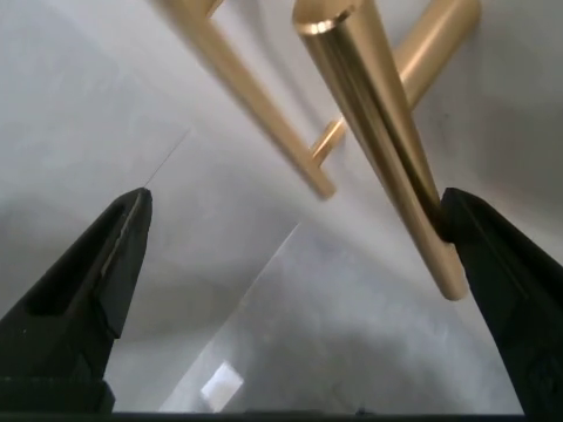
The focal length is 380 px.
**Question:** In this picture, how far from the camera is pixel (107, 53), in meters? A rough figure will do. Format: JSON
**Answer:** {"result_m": 0.50}

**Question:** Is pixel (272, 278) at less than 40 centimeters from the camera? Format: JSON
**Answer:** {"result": false}

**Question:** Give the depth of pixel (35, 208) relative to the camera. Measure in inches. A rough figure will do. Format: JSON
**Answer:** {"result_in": 22}

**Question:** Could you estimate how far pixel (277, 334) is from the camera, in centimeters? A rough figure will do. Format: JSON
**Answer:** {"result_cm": 84}

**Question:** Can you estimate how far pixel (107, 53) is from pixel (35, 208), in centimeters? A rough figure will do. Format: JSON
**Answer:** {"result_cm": 25}

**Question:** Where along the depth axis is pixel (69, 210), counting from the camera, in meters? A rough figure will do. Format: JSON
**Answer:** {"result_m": 0.59}

